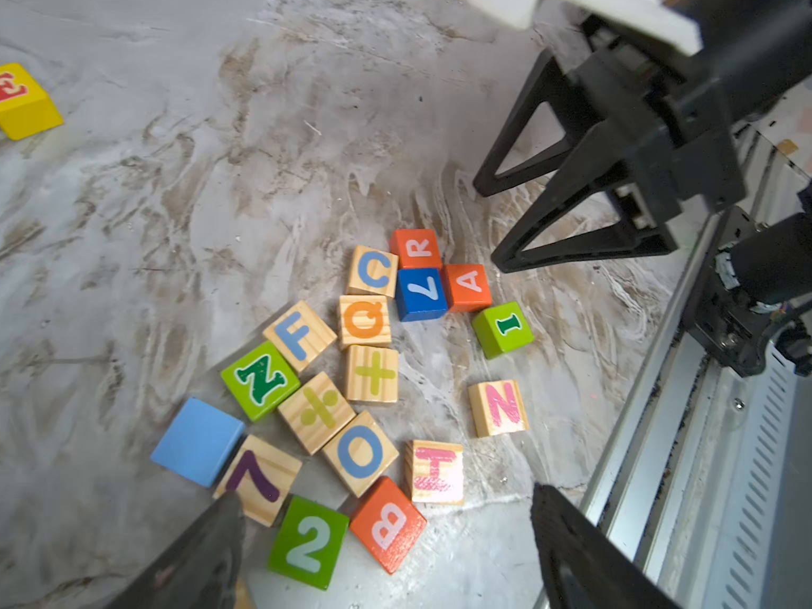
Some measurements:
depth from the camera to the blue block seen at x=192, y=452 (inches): 6.5
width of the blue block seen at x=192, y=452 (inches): 1.2
